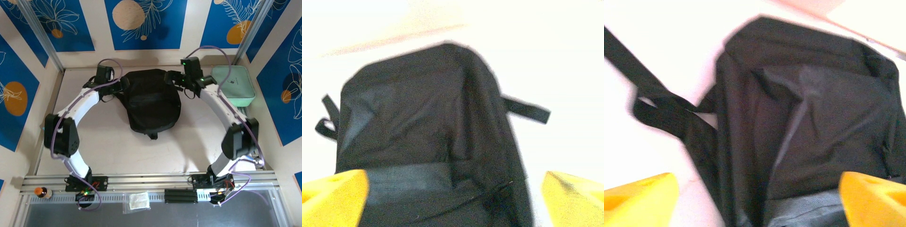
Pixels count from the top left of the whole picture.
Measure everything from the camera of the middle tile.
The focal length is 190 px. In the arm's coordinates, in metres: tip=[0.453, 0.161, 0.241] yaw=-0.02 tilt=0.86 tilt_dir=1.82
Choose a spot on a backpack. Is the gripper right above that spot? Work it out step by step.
Backpack: at (425, 122)
Spot straight below the gripper: (491, 180)
Error right in the image ≈ -0.097 m
Error up in the image ≈ 0.084 m
Image right, in the arm's axes = (cos(yaw), sin(yaw)) = (cos(-0.02), sin(-0.02)) = (1.000, -0.020)
Image up, in the arm's axes = (-sin(yaw), cos(yaw)) = (0.020, 1.000)
Move = error right × image right + error up × image up = -0.097 × (1.000, -0.020) + 0.084 × (0.020, 1.000) = (-0.095, 0.086) m
Goal = tip + move = (0.453, 0.161) + (-0.095, 0.086) = (0.358, 0.247) m
Distance to move = √((-0.095)² + 0.086²) = 0.128 m
Lined up (within 0.02 m)? 0.128 ≥ 0.02, so no
